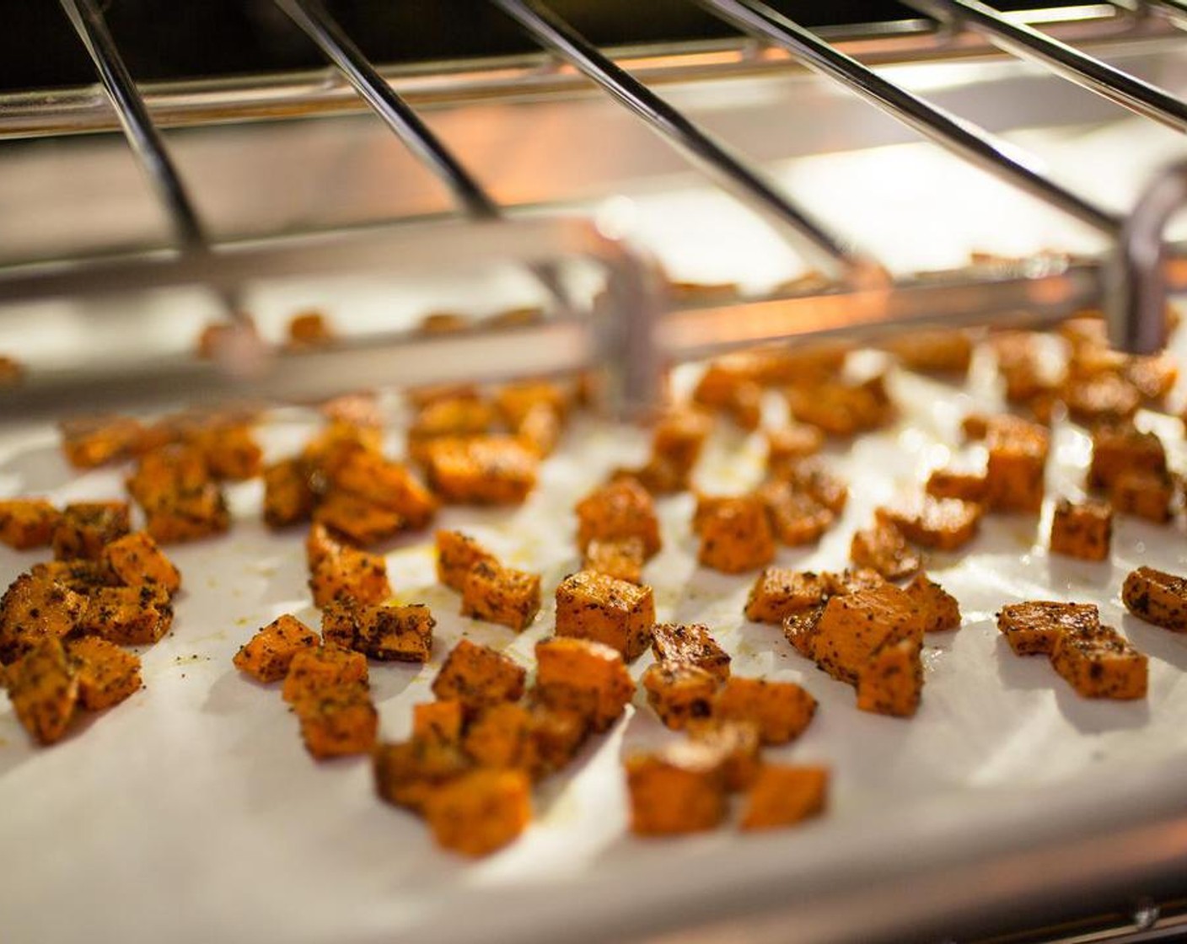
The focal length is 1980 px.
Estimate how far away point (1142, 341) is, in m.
0.30
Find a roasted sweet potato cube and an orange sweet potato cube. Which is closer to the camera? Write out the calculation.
Roasted sweet potato cube: pixel (480, 470), depth ≈ 41.8 cm
Orange sweet potato cube: pixel (480, 811), depth ≈ 31.1 cm
Depths: 31.1 < 41.8
Closer: orange sweet potato cube
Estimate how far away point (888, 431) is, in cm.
45.3
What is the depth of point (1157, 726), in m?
0.34
